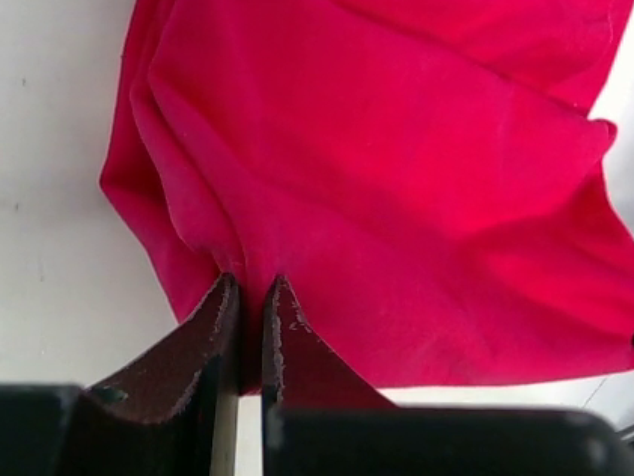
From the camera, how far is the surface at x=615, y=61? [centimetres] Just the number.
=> 33.3
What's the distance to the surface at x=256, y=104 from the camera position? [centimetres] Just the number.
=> 20.0
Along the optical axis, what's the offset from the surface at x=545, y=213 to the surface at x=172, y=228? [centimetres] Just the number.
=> -11.8
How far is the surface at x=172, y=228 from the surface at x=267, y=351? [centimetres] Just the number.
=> 10.0
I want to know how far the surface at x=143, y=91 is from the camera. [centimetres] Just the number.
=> 17.8
